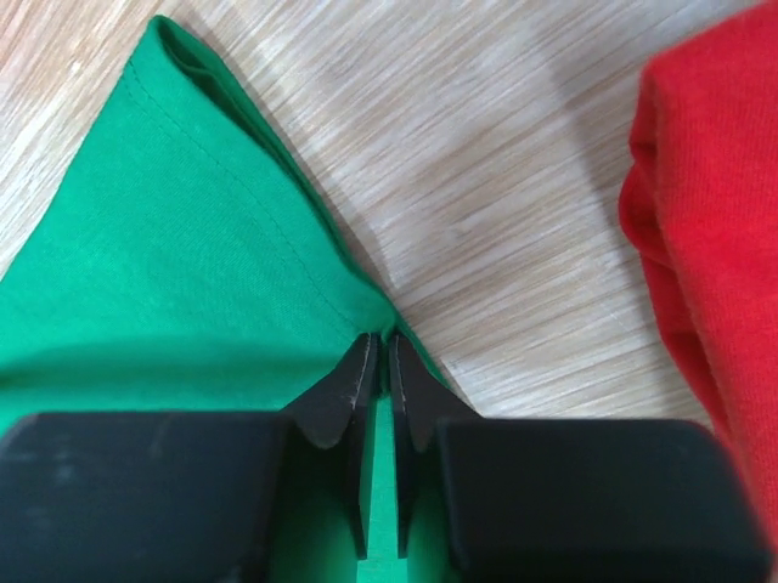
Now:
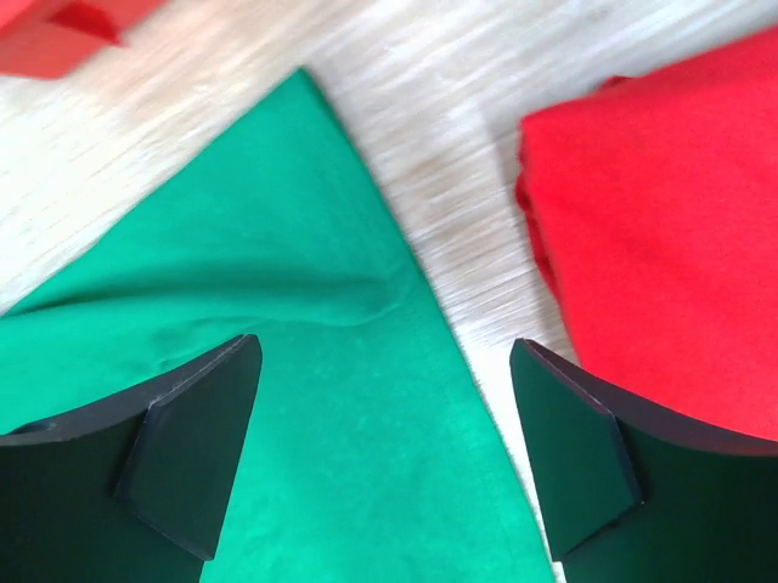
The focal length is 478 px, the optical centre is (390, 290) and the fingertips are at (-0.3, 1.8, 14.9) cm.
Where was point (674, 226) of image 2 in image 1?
out of view
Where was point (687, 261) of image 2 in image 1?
out of view
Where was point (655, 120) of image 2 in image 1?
out of view
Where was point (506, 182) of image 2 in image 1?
[598, 186]
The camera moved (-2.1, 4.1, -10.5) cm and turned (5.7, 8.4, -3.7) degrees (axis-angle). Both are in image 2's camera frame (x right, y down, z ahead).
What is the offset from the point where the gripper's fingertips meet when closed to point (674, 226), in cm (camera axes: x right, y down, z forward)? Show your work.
In image 1: out of view, so can't triangulate
Depth: about 18.4 cm
Right of the camera = (x - centre x) * depth / focal length = (674 - 390) * 18.4 / 478 = 10.9 cm
Down from the camera = (y - centre y) * depth / focal length = (226 - 290) * 18.4 / 478 = -2.5 cm
Offset = (right, down, depth) - fingertips = (10.9, -2.5, 18.4) - (-0.3, 1.8, 14.9) = (11.2, -4.3, 3.5) cm
Would closing now pinch that exact spot? no
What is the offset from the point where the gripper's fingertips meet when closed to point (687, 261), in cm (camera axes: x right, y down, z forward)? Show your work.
In image 1: out of view, so can't triangulate
Depth: about 18.5 cm
Right of the camera = (x - centre x) * depth / focal length = (687 - 390) * 18.5 / 478 = 11.5 cm
Down from the camera = (y - centre y) * depth / focal length = (261 - 290) * 18.5 / 478 = -1.1 cm
Offset = (right, down, depth) - fingertips = (11.5, -1.1, 18.5) - (-0.3, 1.8, 14.9) = (11.8, -2.9, 3.6) cm
Would closing now pinch that exact spot? no
